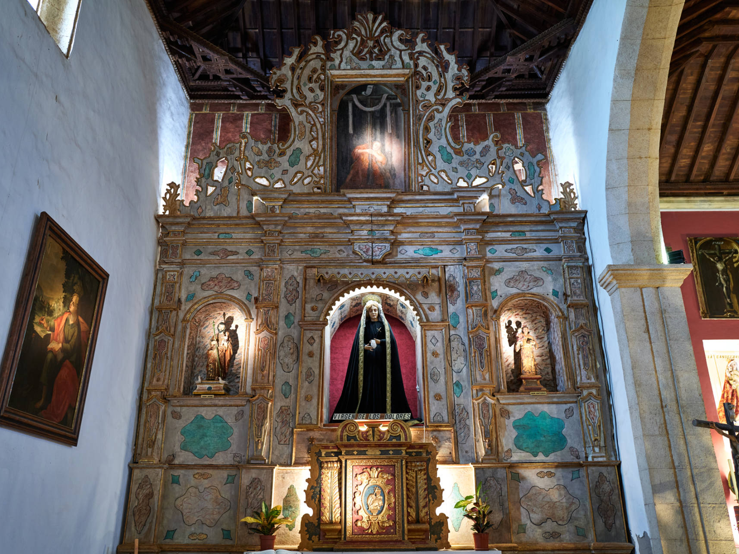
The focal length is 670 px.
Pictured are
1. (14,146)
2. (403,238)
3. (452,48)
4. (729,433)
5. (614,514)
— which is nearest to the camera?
(14,146)

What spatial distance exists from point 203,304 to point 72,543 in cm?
356

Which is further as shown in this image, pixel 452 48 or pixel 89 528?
pixel 452 48

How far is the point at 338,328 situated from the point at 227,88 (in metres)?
4.80

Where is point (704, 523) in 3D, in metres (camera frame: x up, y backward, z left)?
(-2.58, -6.96, -3.49)

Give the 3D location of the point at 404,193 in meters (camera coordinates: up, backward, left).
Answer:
(1.23, -9.78, -0.51)

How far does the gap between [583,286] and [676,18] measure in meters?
3.55

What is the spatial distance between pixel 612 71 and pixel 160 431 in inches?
288

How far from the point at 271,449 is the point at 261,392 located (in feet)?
2.40

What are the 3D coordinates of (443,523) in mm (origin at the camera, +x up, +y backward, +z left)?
(-2896, -7813, -870)

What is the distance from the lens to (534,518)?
26.7ft

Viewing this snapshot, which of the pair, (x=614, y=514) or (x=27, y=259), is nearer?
(x=27, y=259)

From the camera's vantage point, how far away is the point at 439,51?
10.7 meters

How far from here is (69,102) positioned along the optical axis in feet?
22.5

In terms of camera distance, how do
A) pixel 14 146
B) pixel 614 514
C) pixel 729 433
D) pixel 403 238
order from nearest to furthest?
pixel 14 146 → pixel 729 433 → pixel 614 514 → pixel 403 238

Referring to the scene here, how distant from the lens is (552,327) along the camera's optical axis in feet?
31.0

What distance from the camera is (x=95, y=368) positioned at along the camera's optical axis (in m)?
7.36

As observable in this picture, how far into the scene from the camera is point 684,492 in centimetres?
713

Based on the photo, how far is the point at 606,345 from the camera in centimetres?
880

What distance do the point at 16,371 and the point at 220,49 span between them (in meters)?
6.74

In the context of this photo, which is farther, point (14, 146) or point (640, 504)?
point (640, 504)

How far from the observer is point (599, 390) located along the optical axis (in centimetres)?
865

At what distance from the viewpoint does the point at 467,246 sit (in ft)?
31.3
